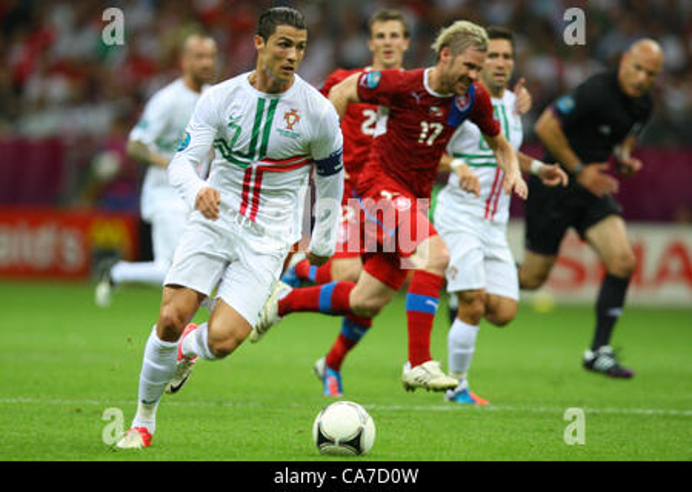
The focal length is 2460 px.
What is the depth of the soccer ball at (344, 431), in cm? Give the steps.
Endpoints: (312, 429), (376, 429)
True span ≈ 30.1 cm
Span in the image = 376 - 312 = 64 px
Depth = focal length · true span / span in the image = 2460 · 30.1 / 64 = 1157.0 cm
